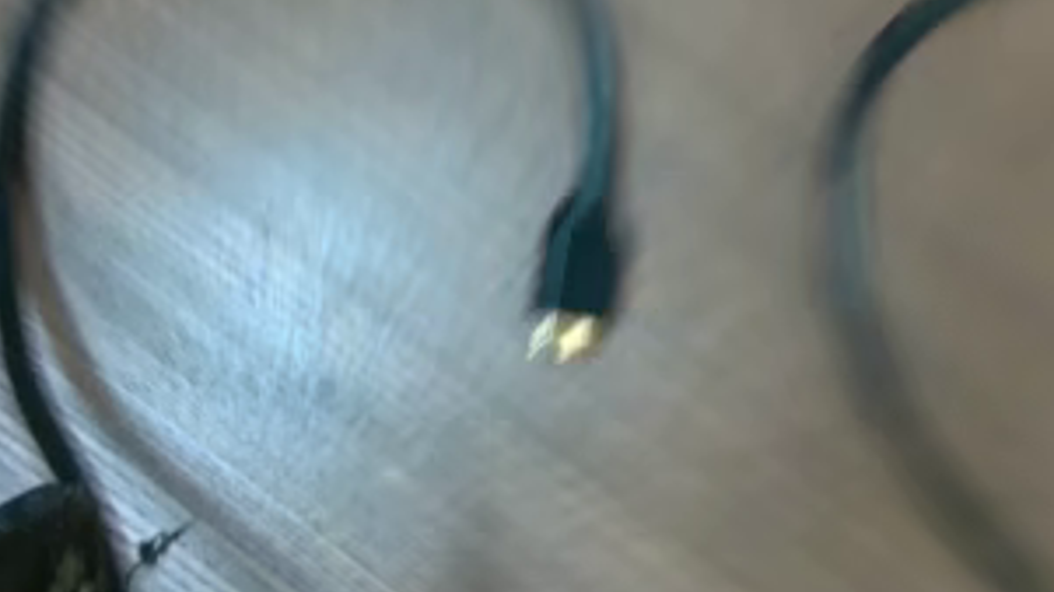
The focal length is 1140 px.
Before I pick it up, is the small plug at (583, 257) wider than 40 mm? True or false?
false

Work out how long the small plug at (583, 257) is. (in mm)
around 33 mm

